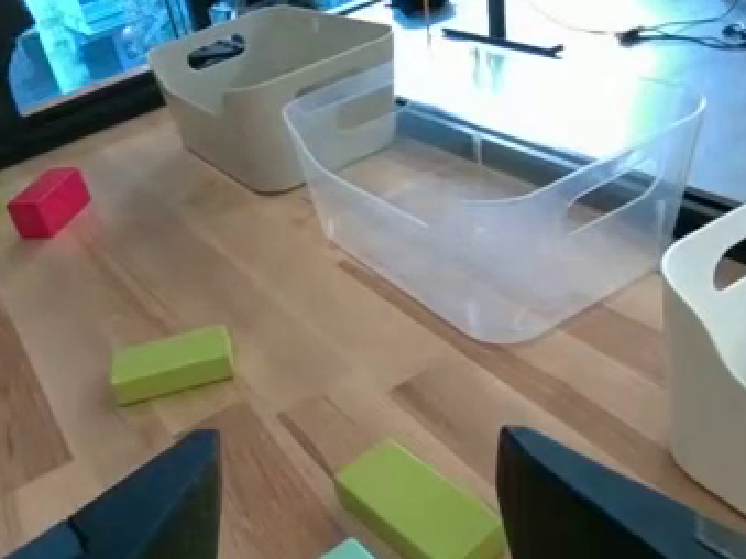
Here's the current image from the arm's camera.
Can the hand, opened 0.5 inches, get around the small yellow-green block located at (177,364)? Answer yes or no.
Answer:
No
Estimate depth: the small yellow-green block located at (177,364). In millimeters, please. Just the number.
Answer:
357
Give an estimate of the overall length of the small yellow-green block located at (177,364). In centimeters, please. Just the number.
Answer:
6.2
